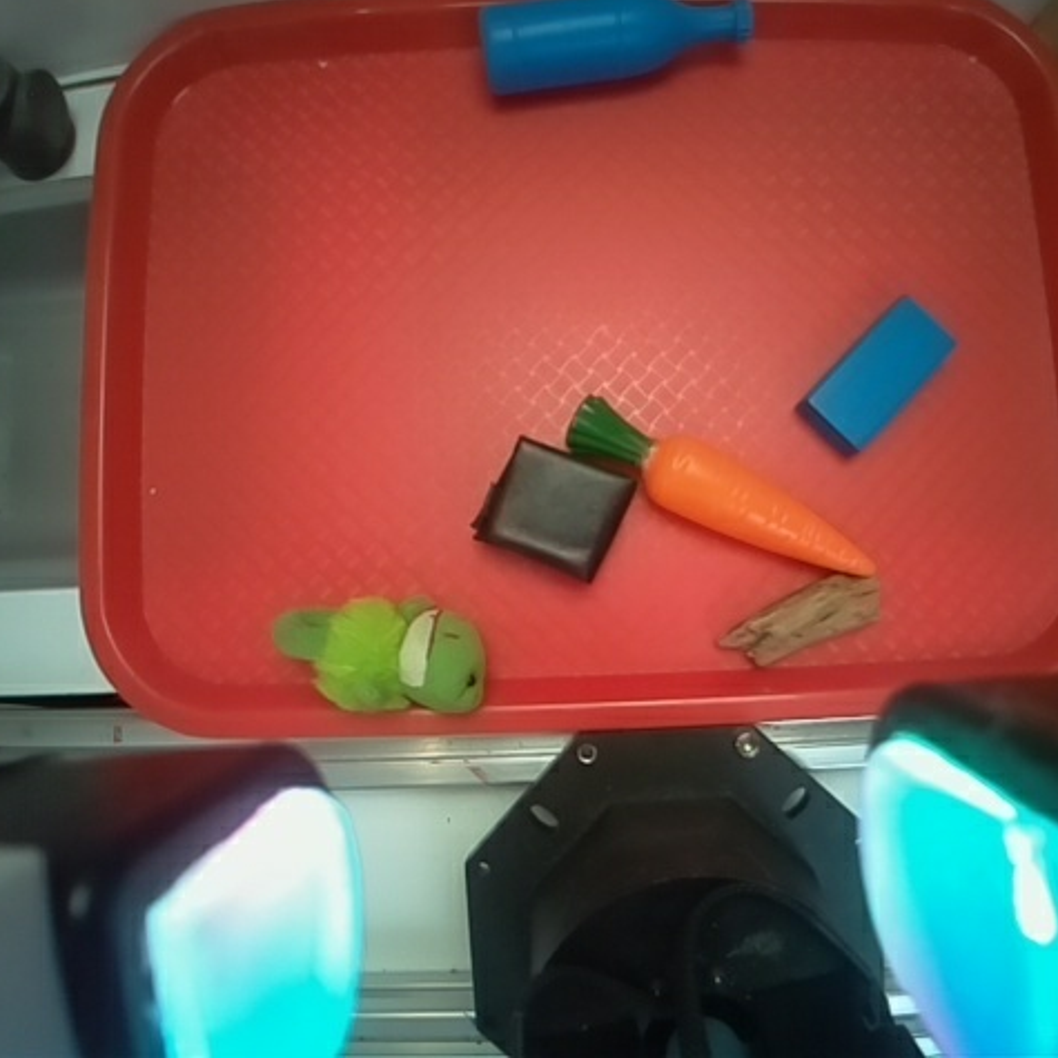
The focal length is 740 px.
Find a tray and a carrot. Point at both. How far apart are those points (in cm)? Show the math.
Tray: pixel (384, 259), depth ≈ 29.2 cm
Carrot: pixel (749, 502), depth ≈ 27.1 cm
Gap in the image plane ≈ 17.3 cm
Depth gap = 29.2 - 27.1 = 2.1 cm
Distance = √(gap in the image plane² + depth gap²) = √(17.3² + 2.1²) = 17.4 cm
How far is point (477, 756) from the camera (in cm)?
28.3
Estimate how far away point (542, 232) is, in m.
0.294
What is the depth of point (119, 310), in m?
0.281
